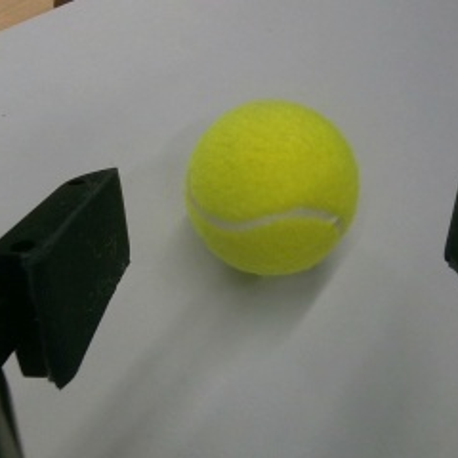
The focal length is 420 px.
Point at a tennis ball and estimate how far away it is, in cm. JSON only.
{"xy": [271, 187], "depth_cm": 13.0}
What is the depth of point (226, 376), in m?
0.155
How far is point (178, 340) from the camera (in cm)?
15.8
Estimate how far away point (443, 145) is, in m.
0.242
